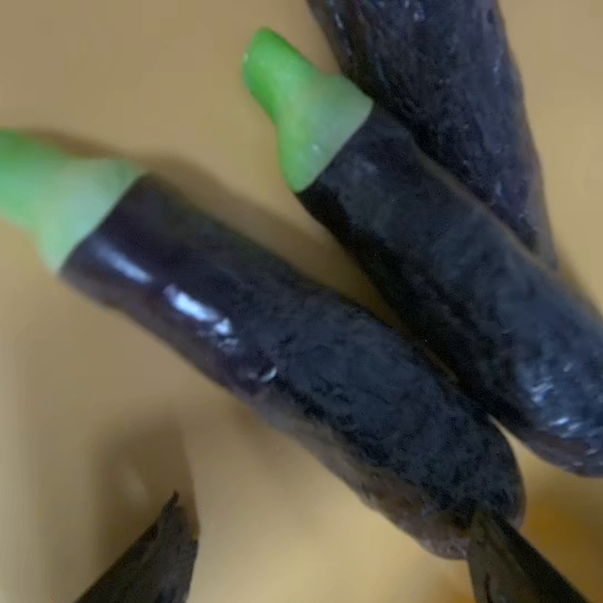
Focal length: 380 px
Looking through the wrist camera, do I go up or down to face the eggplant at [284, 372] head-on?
up

